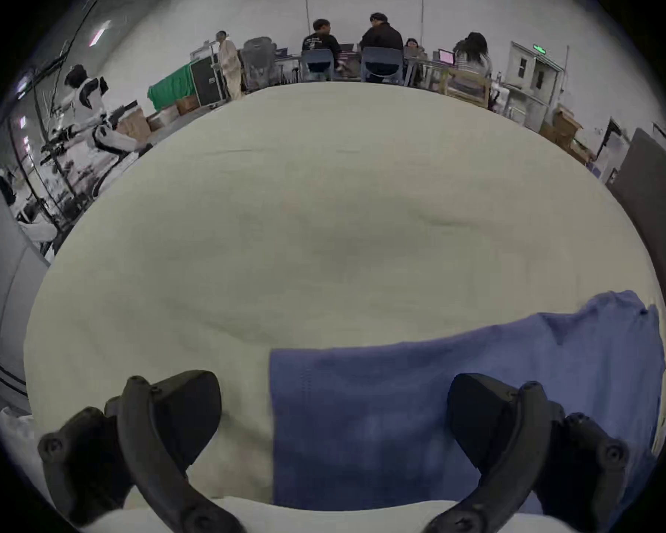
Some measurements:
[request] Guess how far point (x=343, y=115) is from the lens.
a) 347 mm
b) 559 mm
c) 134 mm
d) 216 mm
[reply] a) 347 mm
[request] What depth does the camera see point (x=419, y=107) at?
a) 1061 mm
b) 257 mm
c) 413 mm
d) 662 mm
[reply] c) 413 mm
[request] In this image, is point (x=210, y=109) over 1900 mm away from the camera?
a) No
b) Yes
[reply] b) Yes
